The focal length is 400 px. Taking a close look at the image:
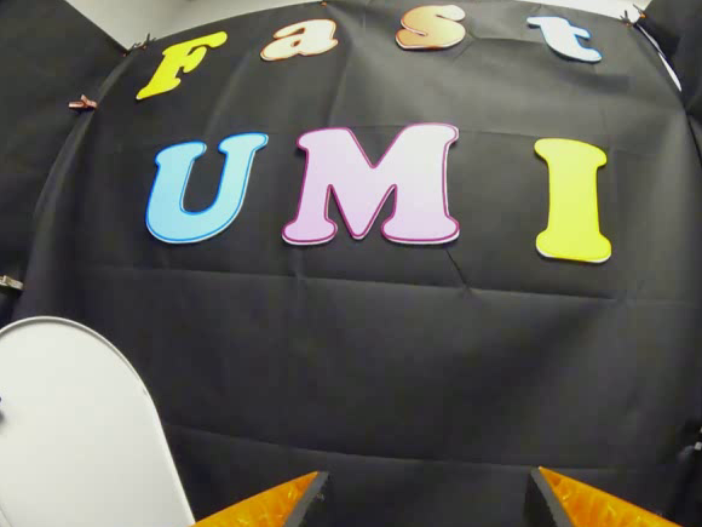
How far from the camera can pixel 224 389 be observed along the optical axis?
2.351 feet

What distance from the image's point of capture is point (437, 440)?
59.6cm

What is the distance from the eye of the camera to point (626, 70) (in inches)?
29.25

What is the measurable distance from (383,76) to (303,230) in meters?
0.479

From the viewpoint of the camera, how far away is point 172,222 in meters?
0.871

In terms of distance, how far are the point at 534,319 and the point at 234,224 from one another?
62.9 centimetres

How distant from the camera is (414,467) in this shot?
23.27 inches

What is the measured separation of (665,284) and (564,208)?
25.8 centimetres

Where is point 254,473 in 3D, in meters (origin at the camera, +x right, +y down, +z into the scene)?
(-0.209, 0.446, 0.652)

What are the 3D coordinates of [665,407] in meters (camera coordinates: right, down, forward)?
(0.557, 0.286, 0.502)

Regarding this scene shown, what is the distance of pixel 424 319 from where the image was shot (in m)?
0.664

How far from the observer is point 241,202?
2.733 feet

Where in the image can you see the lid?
[67, 445]

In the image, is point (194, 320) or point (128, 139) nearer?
point (194, 320)

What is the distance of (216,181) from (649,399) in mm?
1037

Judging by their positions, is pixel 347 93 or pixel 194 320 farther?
pixel 347 93

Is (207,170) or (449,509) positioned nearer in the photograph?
(449,509)

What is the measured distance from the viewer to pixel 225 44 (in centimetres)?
109.5
